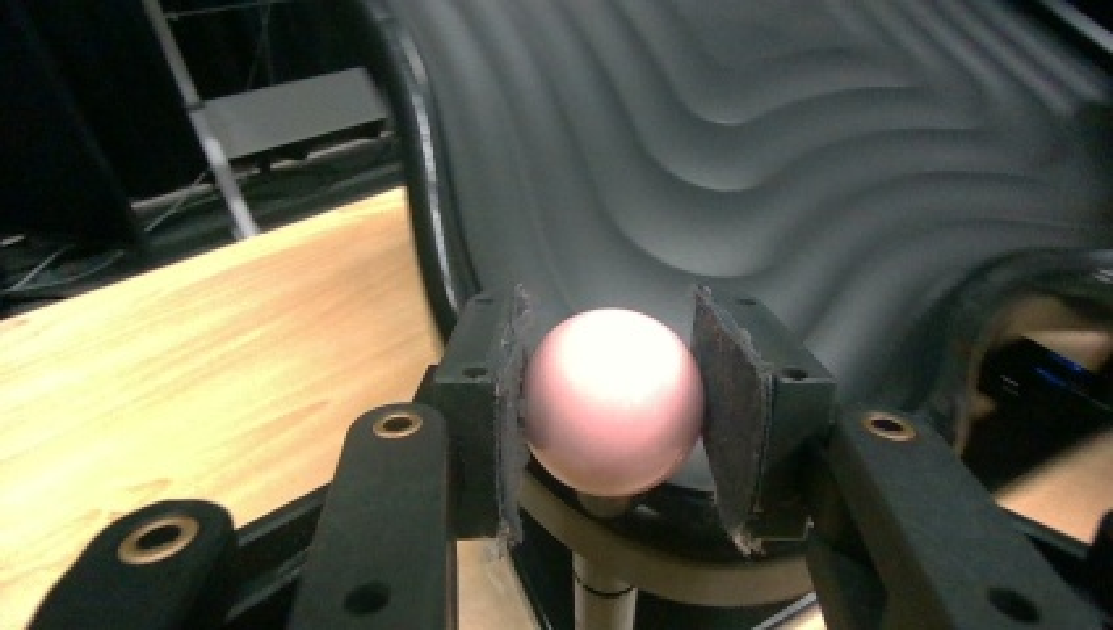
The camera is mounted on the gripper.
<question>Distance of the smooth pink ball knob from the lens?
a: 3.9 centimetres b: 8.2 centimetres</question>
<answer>b</answer>
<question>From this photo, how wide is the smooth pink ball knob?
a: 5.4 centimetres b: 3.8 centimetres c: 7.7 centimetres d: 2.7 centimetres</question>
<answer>d</answer>
